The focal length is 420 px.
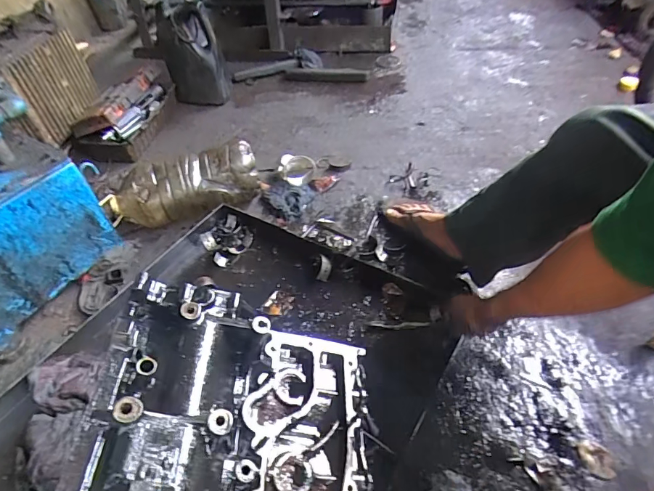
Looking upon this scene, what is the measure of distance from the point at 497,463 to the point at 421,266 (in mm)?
433

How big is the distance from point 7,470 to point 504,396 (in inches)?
36.02

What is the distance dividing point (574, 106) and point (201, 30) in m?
1.339

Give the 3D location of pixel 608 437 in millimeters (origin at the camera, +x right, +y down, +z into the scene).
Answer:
(481, 328, 710)

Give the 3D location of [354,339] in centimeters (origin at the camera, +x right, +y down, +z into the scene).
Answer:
(5.8, 19.5, 86.6)

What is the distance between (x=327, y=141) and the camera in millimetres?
1425

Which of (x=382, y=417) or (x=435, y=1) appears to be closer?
(x=382, y=417)

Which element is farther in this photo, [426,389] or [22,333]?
[22,333]

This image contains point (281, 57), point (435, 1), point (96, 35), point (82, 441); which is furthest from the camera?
point (96, 35)

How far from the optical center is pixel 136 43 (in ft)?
6.551

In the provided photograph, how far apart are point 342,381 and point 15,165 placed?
31.82 inches

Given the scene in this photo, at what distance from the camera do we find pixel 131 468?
0.358m

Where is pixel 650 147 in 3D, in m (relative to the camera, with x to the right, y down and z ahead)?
(0.391, -0.118, 0.503)

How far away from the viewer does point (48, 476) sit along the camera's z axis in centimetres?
69.5

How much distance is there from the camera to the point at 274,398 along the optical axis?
21.11 inches

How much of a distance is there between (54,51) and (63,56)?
1.25 inches

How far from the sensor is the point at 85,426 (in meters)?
0.381

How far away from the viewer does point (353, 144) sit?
1396mm

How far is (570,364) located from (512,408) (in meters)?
0.158

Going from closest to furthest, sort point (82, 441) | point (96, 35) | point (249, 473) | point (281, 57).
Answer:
point (82, 441) < point (249, 473) < point (281, 57) < point (96, 35)

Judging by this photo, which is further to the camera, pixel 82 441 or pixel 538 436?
pixel 538 436

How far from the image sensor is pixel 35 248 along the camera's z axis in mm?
889

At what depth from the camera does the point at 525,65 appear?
5.440 ft
